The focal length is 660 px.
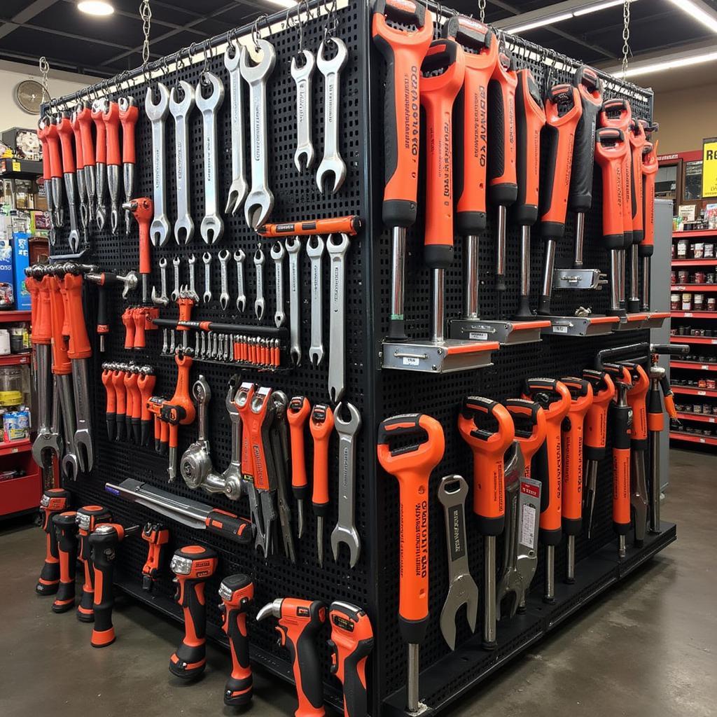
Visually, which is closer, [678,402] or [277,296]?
[277,296]

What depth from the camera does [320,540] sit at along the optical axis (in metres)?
2.13

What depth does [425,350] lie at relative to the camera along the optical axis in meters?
1.85

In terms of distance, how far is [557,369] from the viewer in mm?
2854

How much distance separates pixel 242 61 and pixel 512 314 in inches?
52.2

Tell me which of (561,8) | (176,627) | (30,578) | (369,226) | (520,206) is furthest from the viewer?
(561,8)

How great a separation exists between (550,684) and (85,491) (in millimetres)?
2339

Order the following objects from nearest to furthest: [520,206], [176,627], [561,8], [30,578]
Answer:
[520,206] < [176,627] < [30,578] < [561,8]

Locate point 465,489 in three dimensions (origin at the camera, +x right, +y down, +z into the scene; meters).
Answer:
(0.36, 0.44, 2.20)

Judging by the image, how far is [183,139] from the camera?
97.6 inches

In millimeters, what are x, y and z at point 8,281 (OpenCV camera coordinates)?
(-2085, -460, 3932)

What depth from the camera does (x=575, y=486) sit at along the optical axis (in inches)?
106

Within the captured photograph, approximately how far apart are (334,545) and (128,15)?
6304 millimetres

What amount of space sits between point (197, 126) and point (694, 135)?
8.63m

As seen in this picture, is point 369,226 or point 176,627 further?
point 176,627

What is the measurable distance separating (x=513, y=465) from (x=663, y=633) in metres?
1.06

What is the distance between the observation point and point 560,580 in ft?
9.45

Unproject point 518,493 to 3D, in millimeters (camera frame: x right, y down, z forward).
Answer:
(592, 501, 2445)

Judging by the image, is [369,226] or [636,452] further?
[636,452]

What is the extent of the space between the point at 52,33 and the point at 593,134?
263 inches

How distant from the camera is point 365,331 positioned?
196 centimetres

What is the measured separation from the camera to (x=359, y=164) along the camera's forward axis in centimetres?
194

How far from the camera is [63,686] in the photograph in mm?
2354
